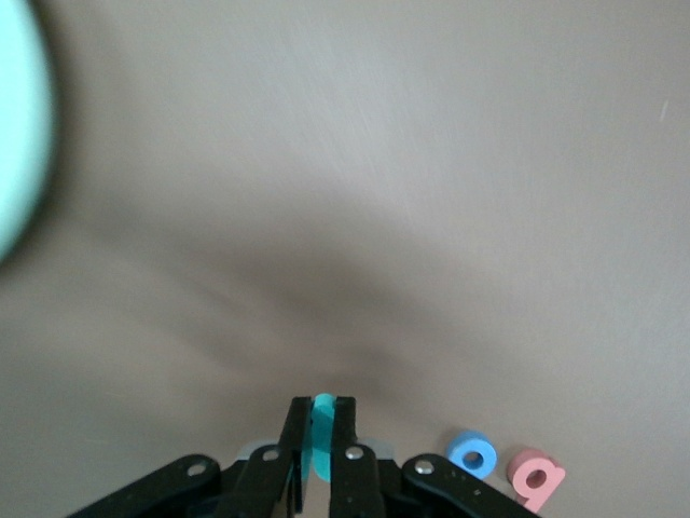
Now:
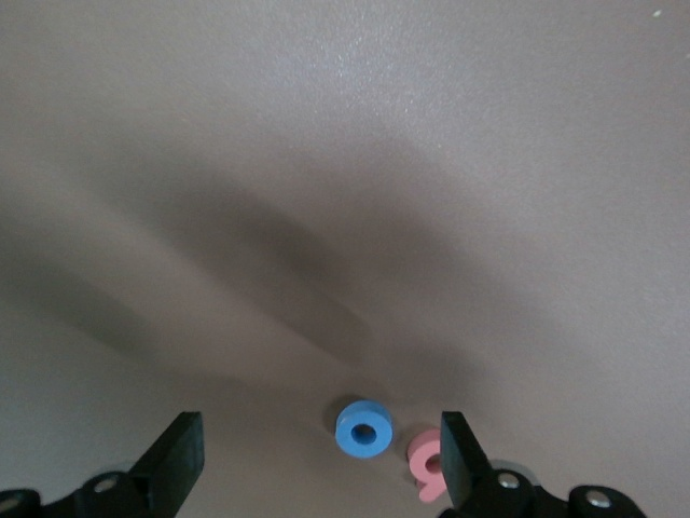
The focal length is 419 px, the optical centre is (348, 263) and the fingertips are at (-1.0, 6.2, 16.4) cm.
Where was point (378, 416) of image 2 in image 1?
[482, 442]
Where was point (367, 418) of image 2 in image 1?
[473, 445]
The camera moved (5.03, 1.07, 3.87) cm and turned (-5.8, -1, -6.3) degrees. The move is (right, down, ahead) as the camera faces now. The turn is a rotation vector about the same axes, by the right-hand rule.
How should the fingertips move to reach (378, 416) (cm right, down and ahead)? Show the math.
In image 1: (482, 442)
Lens distortion: small
Without the rotation = (482, 442) rotated by (5.8, 1, 6.3) degrees = (467, 408)
Shift in x = 467 - 378 = 89 px
Pixels from centre = 467 - 348 = 119 px
Depth = (focal length * move right - pixels from centre * move ahead) / shift = (419 * 5.03 - 119 * 3.87) / 89 = (2107.57 - 460.53) / 89 = 1647.04 / 89 = 18.5 cm
Right of the camera = (x - centre x) * depth / focal length = (378 - 348) * 18.5 / 419 = 1.3 cm
Down from the camera = (y - centre y) * depth / focal length = (416 - 263) * 18.5 / 419 = 6.8 cm
Offset = (right, down, depth) - fingertips = (1.3, 6.8, 18.5) - (-1.0, 6.2, 16.4) = (2.3, 0.6, 2.1) cm
Is that point where the fingertips would close? no
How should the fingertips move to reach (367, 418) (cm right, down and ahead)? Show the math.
In image 1: (473, 445)
Lens distortion: small
Without the rotation = (473, 445) rotated by (5.8, 1, 6.3) degrees = (458, 410)
Shift in x = 458 - 367 = 91 px
Pixels from centre = 458 - 348 = 110 px
Depth = (focal length * move right - pixels from centre * move ahead) / shift = (419 * 5.03 - 110 * 3.87) / 91 = (2107.57 - 425.7) / 91 = 1681.87 / 91 = 18.5 cm
Right of the camera = (x - centre x) * depth / focal length = (367 - 348) * 18.5 / 419 = 0.8 cm
Down from the camera = (y - centre y) * depth / focal length = (418 - 263) * 18.5 / 419 = 6.8 cm
Offset = (right, down, depth) - fingertips = (0.8, 6.8, 18.5) - (-1.0, 6.2, 16.4) = (1.8, 0.6, 2.1) cm
Is that point where the fingertips would close? no
